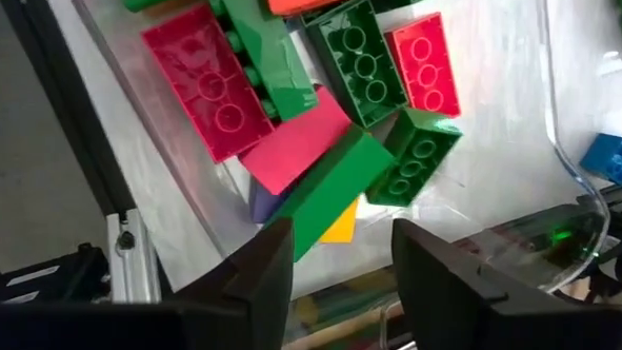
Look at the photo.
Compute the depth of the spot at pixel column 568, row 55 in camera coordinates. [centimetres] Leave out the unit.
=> 25.7
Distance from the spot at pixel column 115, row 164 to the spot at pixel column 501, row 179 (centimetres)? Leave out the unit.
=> 28.1
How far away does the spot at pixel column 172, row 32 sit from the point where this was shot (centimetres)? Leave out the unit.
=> 14.8
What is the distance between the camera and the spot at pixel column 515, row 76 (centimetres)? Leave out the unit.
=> 25.1
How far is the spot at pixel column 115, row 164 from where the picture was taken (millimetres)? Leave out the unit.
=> 199
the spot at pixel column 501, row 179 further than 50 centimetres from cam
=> No
